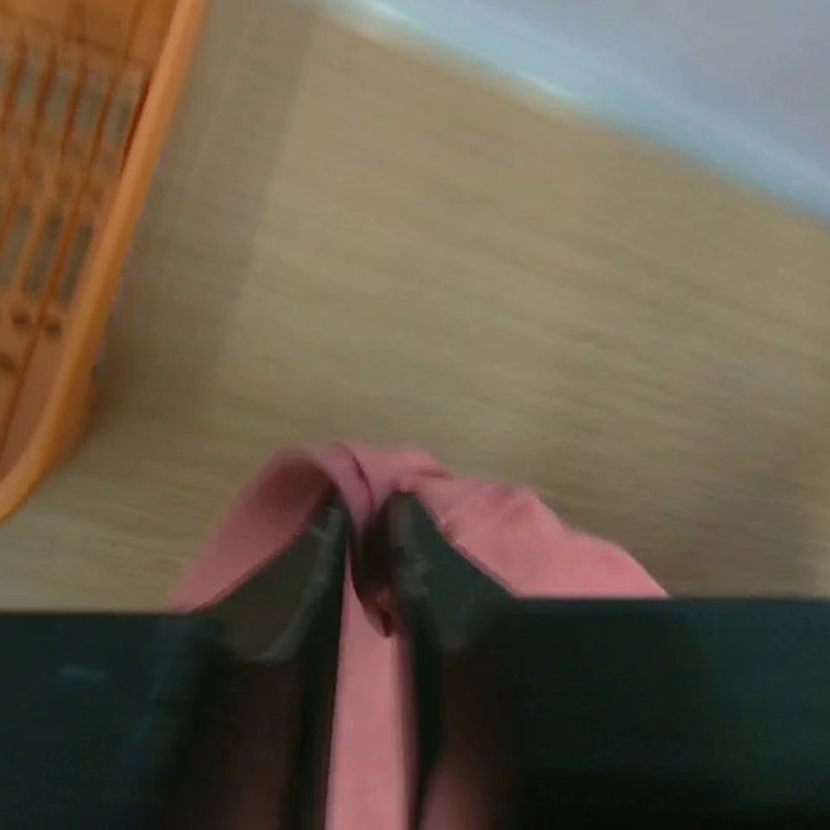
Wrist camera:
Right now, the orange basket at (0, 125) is 33.8 centimetres from the gripper tips.
